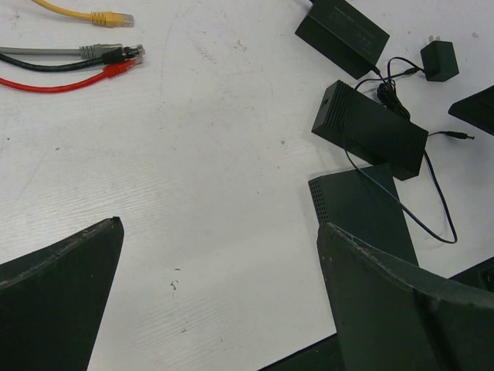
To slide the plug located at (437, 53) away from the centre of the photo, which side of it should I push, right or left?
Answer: left
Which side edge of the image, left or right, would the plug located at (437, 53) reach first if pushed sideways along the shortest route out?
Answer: right
